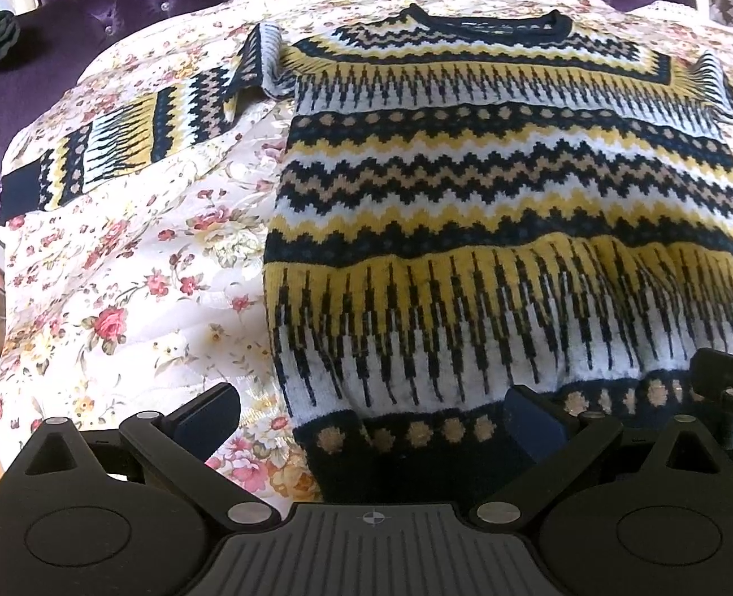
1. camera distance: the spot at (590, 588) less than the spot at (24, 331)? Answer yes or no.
yes
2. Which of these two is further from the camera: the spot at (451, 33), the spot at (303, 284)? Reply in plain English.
The spot at (451, 33), I'd say.
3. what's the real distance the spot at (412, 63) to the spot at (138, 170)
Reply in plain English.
They're about 26.2 cm apart.
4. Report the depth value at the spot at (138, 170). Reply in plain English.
Roughly 32.4 cm from the viewpoint.
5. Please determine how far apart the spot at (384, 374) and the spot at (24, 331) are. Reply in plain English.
~28.0 cm
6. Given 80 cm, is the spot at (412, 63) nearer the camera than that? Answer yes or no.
yes
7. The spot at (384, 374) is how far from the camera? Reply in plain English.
About 18.2 cm.
